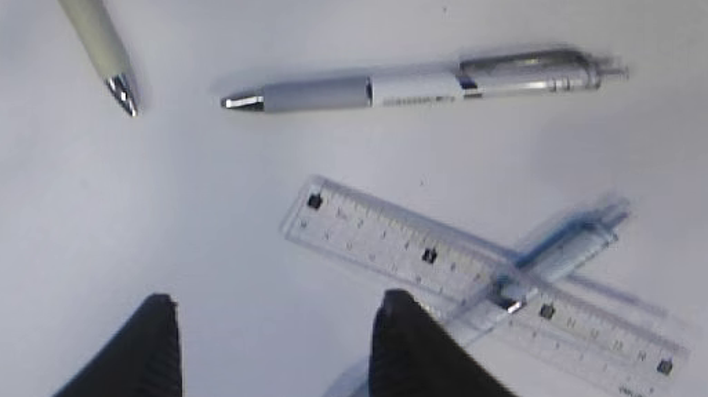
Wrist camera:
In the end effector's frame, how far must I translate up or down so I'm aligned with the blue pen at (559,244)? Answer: down by 6.4 cm
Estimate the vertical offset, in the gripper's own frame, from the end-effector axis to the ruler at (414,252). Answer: down by 6.7 cm
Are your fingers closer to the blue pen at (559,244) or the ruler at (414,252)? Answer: ruler
